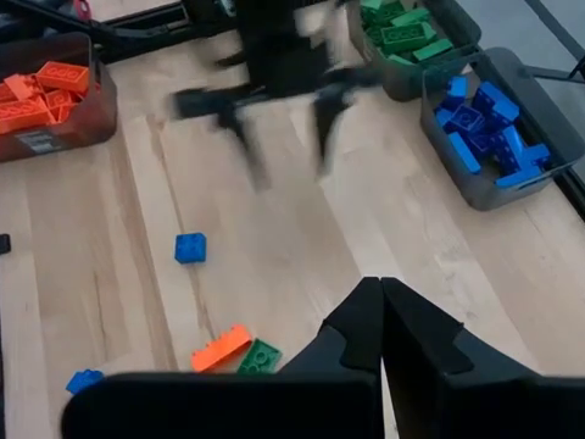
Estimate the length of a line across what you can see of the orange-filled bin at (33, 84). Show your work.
Real size ~ 15.6 cm
Edge pixels: (23, 42), (41, 154)
Size in the image = sqrt((41 - 23)**2 + (154 - 42)**2) = 113 px
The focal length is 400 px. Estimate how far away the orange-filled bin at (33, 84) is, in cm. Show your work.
Depth = focal length * real size / size in the image = 400 * 15.6 / 113 = 55.2 cm
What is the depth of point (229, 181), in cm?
54.5
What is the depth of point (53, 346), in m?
0.454
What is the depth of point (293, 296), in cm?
47.8
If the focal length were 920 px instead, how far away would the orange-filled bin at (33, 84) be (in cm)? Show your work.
Depth = focal length * real size / size in the image = 920 * 15.6 / 113 = 127.0 cm
